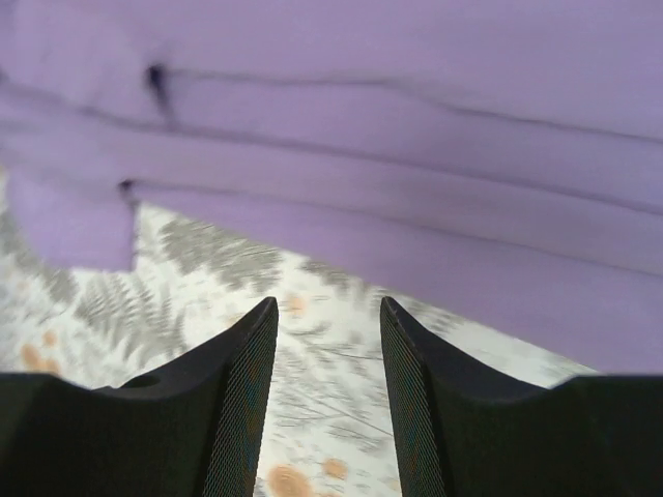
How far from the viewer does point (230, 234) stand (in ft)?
1.034

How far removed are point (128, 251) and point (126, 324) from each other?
75 mm

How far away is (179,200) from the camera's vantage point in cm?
32.8

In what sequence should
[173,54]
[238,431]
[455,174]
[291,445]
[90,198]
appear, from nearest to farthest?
[238,431] < [455,174] < [173,54] < [291,445] < [90,198]

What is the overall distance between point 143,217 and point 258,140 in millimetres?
140

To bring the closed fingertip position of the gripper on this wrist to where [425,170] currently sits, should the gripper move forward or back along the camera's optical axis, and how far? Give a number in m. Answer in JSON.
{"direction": "forward", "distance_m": 0.091}

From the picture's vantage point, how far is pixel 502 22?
0.687ft

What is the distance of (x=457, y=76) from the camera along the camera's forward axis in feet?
0.731

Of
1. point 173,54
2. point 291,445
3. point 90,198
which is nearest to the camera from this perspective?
point 173,54

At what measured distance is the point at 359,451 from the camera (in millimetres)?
300

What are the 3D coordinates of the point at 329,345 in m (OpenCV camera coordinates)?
(-0.001, 0.066, 0.294)

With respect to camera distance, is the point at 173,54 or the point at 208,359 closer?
the point at 208,359

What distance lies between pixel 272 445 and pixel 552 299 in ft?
0.804

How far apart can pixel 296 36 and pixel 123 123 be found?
175 millimetres

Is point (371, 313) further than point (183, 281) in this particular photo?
No

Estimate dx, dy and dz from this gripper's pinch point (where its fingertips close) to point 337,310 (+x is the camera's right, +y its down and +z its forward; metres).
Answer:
(0.005, 0.021, 0.137)

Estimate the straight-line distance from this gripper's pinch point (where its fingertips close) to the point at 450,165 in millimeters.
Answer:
132

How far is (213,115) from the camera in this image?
298mm

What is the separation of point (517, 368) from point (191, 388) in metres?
0.223

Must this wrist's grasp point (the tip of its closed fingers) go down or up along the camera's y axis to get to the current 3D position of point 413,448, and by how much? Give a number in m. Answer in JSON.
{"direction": "down", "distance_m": 0.023}

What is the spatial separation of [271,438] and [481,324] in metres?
0.200

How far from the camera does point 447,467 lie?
64mm

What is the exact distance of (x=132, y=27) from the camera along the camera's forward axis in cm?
32.1

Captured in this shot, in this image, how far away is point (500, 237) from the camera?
0.231 metres

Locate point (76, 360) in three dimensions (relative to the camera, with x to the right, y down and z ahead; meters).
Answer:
(-0.279, 0.117, 0.439)

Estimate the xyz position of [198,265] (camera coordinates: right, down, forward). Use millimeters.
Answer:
(-110, 10, 335)

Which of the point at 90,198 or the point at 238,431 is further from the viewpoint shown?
the point at 90,198
